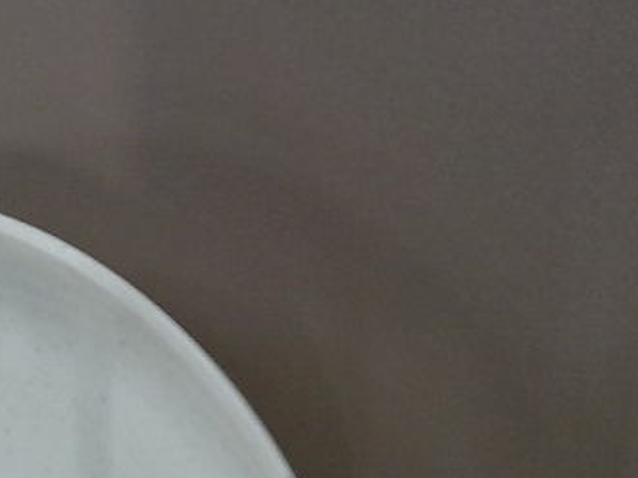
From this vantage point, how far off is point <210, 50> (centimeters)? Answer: About 17.2 cm.
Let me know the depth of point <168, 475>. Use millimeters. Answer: 174 mm.
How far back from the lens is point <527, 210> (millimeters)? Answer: 157 mm from the camera.
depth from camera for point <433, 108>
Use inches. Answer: 6.3 in, roughly.
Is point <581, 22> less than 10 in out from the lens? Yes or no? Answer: yes
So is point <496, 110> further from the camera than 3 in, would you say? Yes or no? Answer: yes
